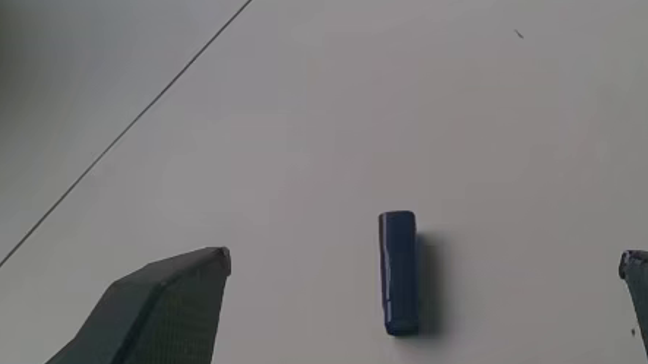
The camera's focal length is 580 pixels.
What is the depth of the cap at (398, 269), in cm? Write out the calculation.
True size ≈ 3.4 cm
Opposite edges: (396, 211), (402, 335)
Size in pixels = √((402 − 396)² + (335 − 211)²) = 124 px
Distance from the camera = focal length × true size / size in pixels = 580 × 3.4 / 124 = 15.9 cm
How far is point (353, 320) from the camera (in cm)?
14.9
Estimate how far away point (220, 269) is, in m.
0.098
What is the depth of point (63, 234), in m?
0.181
